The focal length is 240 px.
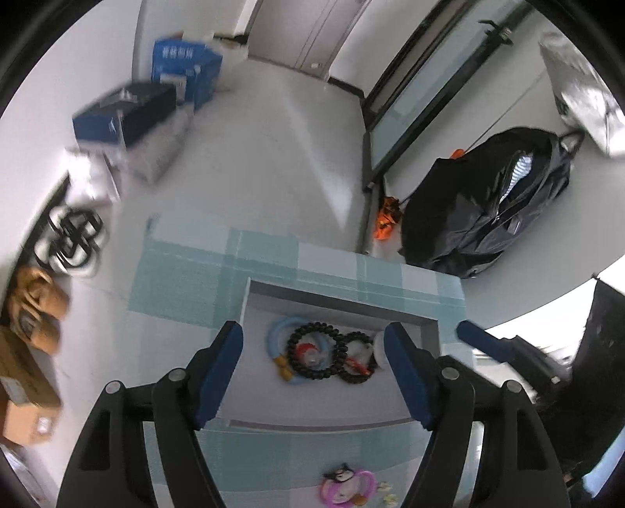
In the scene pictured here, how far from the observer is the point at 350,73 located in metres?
1.626

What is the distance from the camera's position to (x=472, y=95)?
0.543 meters

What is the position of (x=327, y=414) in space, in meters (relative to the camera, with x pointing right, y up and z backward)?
(0.014, -0.133, -0.187)

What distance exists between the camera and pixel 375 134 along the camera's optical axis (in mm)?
1186

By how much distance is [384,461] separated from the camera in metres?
0.183

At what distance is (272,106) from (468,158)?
1.138 metres

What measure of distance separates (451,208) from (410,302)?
258 mm

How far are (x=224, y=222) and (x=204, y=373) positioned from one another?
71.5 cm

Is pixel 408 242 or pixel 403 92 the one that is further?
pixel 403 92

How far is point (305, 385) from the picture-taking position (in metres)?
0.191

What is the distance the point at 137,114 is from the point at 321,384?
0.831 metres

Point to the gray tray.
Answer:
(250, 375)

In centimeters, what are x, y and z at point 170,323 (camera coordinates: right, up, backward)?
(-11.6, -4.7, -16.9)

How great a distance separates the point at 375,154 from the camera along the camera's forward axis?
3.566ft

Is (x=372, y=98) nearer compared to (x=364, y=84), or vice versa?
(x=372, y=98)

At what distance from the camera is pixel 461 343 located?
0.967 feet

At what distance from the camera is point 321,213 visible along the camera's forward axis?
90.2 centimetres

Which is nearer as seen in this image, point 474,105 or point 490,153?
point 490,153
